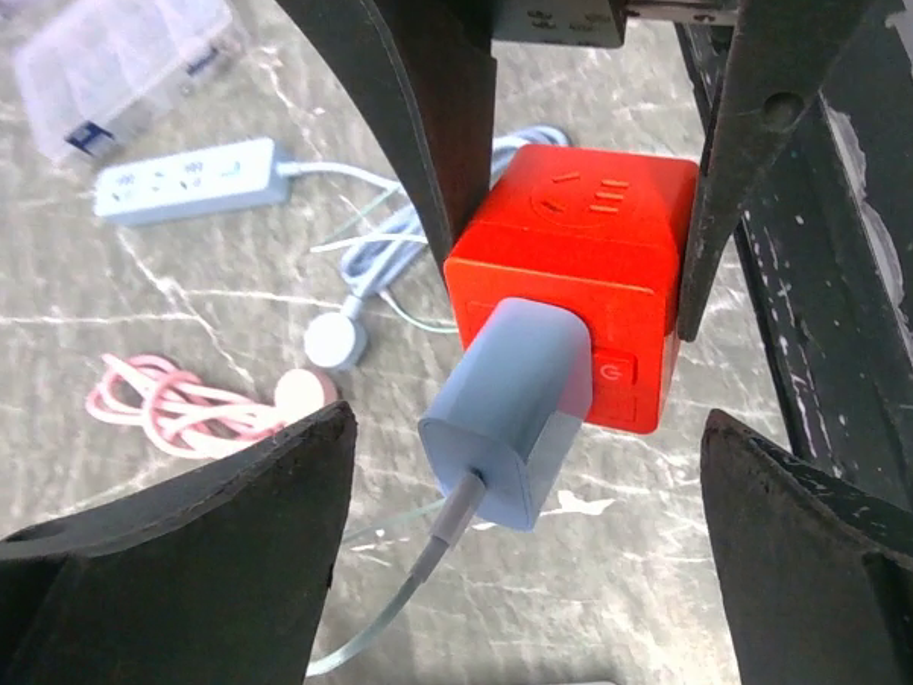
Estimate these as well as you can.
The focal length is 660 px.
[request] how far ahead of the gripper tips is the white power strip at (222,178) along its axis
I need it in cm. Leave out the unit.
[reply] 32.7
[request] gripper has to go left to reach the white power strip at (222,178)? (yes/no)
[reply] Yes
